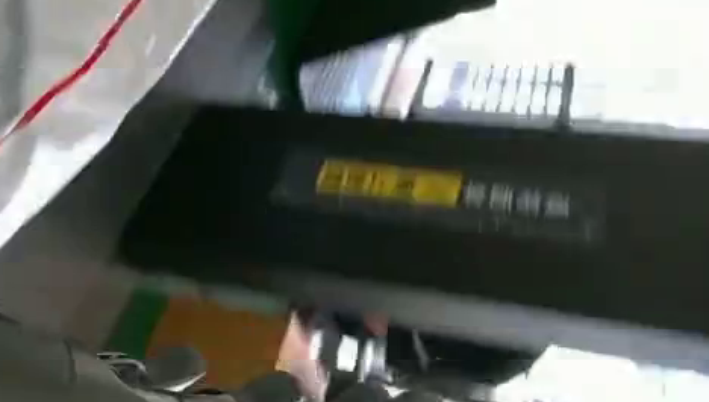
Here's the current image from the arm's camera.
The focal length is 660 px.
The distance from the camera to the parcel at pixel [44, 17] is 23.6 centimetres.
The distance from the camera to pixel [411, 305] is 38.9 centimetres.
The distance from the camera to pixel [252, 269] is 40.2 centimetres.
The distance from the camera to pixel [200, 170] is 45.3 centimetres.
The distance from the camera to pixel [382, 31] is 66.6 centimetres.
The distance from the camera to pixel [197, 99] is 50.3 centimetres.
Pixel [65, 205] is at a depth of 36.9 centimetres.
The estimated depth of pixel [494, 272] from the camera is 37.9 centimetres.
